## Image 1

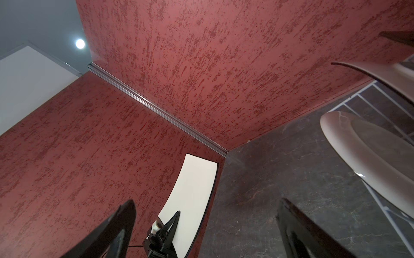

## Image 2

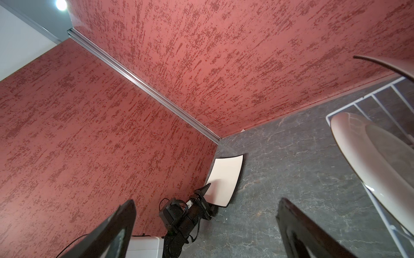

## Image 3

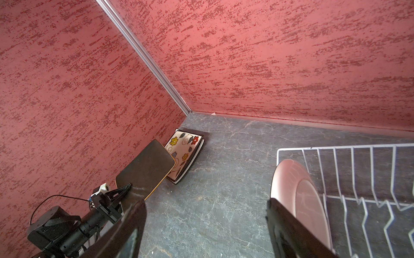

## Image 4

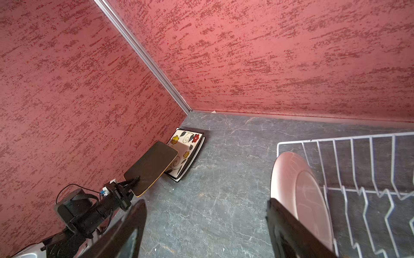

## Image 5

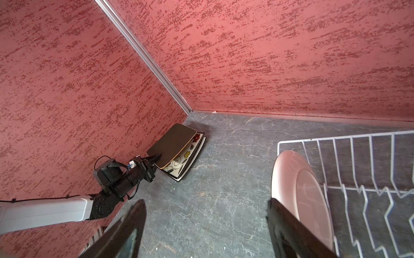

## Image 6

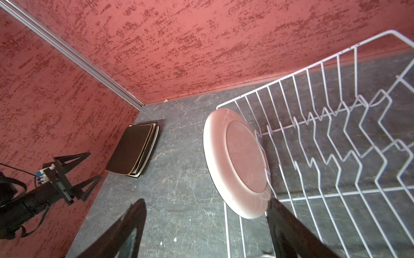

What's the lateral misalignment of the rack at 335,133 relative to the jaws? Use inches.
Right by 11.1 inches
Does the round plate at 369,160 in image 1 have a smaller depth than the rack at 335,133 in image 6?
Yes
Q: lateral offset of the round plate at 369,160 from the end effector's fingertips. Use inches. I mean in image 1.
Right by 8.1 inches
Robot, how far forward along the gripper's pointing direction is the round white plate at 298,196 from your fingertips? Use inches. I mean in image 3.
Approx. 3.5 inches
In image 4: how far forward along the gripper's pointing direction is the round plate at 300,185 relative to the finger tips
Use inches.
Approx. 4.0 inches
